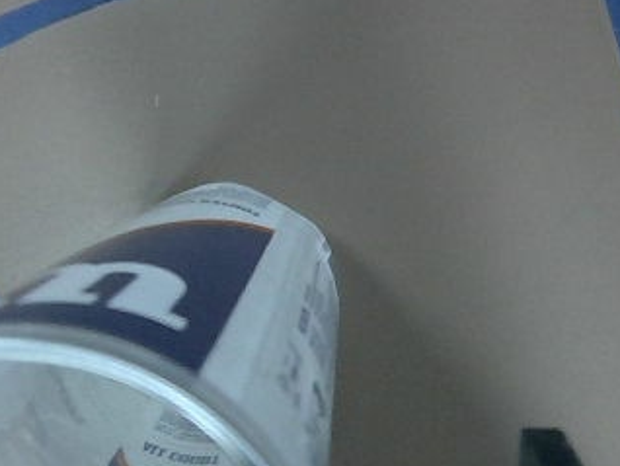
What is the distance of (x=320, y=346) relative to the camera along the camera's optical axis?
0.663 feet

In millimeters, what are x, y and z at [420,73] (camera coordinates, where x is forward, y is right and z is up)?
(309, 37, 54)

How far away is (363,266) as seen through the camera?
32.0cm

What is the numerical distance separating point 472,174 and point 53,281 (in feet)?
0.611

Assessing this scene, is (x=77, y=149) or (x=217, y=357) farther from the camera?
(x=77, y=149)

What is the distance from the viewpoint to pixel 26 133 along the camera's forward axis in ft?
1.042

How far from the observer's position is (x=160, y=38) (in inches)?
12.24

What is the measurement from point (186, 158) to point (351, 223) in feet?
0.201

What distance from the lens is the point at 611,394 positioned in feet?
1.061

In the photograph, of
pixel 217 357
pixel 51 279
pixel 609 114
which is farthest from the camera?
pixel 609 114

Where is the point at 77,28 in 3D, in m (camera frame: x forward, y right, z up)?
(0.312, -0.078, 0.069)

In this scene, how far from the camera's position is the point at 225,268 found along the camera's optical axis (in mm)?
188

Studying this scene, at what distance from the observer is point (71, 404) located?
0.718ft

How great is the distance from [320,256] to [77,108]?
0.098 m

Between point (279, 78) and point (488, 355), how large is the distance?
0.122 metres

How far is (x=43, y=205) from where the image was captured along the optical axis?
0.321 m

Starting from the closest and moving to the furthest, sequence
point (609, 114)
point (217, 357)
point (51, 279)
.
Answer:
point (217, 357) → point (51, 279) → point (609, 114)

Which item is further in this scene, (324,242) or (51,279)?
(324,242)

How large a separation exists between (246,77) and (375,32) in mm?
46

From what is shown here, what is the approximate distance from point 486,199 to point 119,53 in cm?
13.4

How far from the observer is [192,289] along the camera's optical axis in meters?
0.164

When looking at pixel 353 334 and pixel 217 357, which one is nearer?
pixel 217 357

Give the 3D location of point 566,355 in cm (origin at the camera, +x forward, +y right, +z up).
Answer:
(32.2, 9.2, -4.4)
